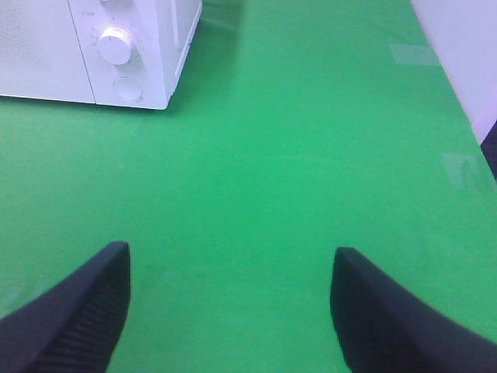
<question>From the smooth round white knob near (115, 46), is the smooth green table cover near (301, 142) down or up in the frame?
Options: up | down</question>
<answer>down</answer>
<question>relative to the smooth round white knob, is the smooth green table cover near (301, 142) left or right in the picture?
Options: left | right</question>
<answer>right</answer>
